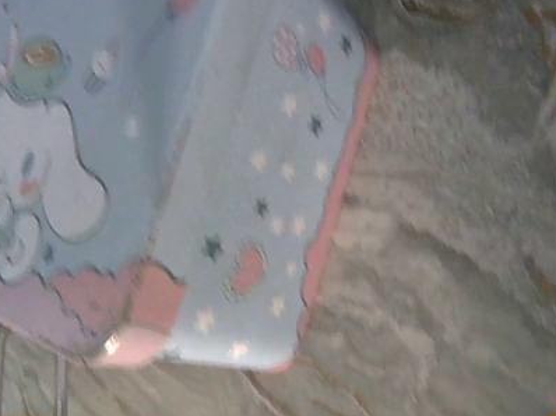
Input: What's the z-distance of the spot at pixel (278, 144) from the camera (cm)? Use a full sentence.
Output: The spot at pixel (278, 144) sits 15.5 cm from the camera.
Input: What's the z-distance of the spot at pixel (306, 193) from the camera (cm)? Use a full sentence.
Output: The spot at pixel (306, 193) sits 16.7 cm from the camera.
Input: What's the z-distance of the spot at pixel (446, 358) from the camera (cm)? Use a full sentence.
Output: The spot at pixel (446, 358) sits 15.0 cm from the camera.
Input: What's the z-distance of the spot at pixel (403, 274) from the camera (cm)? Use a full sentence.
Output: The spot at pixel (403, 274) sits 16.7 cm from the camera.
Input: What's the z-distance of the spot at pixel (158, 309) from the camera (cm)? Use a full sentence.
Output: The spot at pixel (158, 309) sits 13.1 cm from the camera.
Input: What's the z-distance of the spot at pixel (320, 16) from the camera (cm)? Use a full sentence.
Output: The spot at pixel (320, 16) sits 16.3 cm from the camera.
